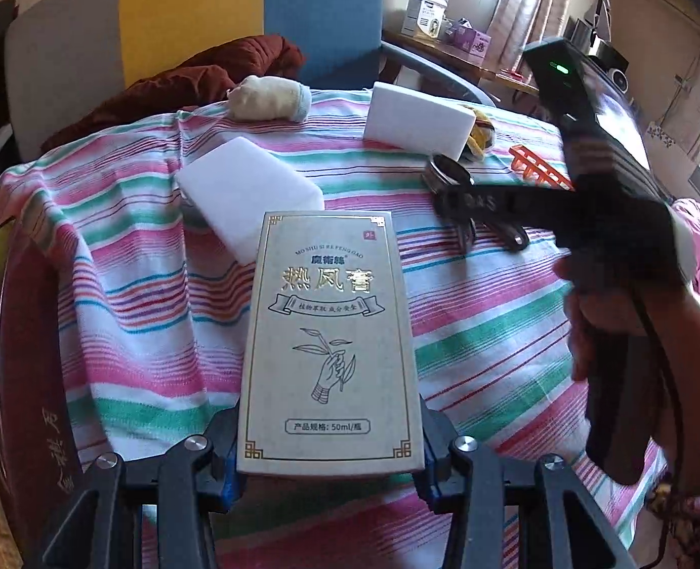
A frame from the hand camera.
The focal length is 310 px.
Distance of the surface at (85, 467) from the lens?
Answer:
8.2 cm
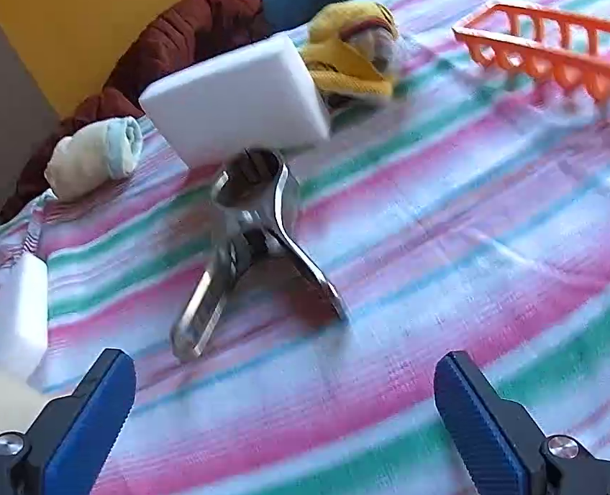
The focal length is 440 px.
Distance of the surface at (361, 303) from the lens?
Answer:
15.5 cm
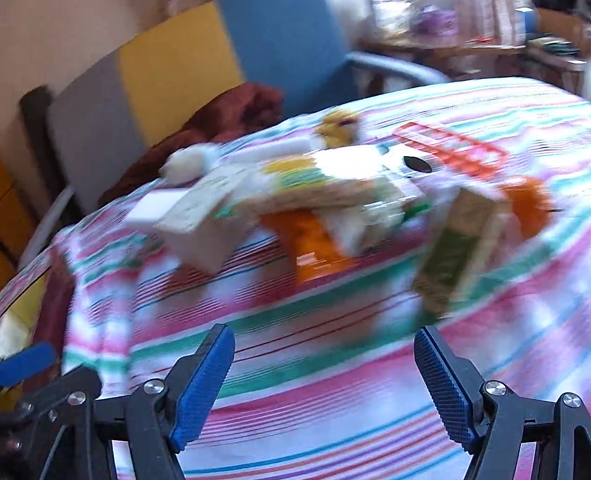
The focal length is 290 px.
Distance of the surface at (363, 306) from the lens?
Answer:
17.9 cm
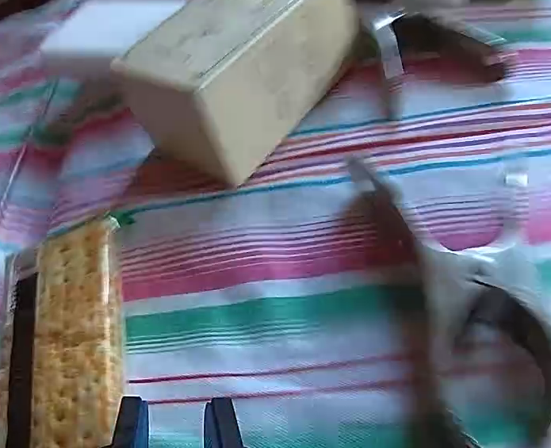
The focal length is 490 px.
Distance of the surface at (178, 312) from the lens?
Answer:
16.2 cm
